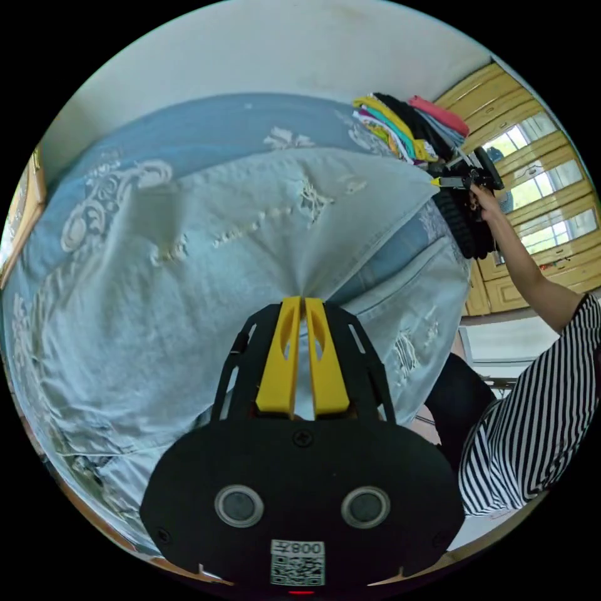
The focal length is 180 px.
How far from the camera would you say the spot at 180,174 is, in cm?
Around 23.6 cm.
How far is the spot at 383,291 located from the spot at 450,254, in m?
Around 0.489 m.
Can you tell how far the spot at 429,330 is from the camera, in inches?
Around 15.3 in.
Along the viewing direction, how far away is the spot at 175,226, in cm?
Around 22.7 cm.
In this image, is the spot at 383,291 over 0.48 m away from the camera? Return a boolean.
False
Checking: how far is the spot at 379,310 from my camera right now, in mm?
Around 334 mm.
